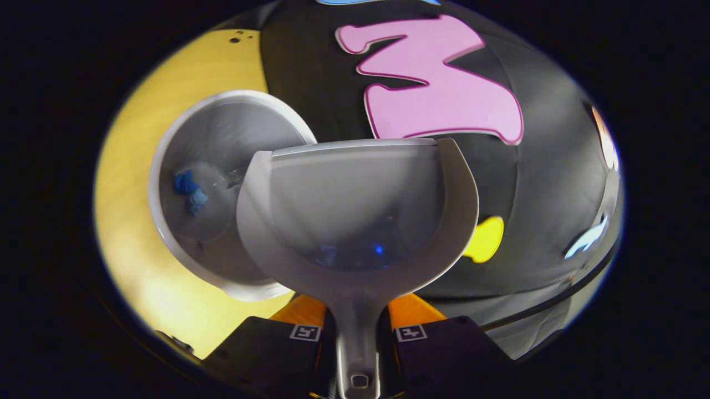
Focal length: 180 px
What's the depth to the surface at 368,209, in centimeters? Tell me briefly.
The surface at 368,209 sits 16.3 cm from the camera.
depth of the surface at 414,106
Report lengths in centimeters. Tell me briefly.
The surface at 414,106 sits 25.7 cm from the camera.
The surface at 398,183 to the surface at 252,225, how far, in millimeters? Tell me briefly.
The distance separating the surface at 398,183 and the surface at 252,225 is roughly 142 mm.
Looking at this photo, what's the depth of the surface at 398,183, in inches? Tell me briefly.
From where the picture was taken, the surface at 398,183 is about 6.4 in away.
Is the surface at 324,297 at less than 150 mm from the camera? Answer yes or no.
yes
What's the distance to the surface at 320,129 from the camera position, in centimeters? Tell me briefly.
In this image, the depth of the surface at 320,129 is roughly 36.2 cm.
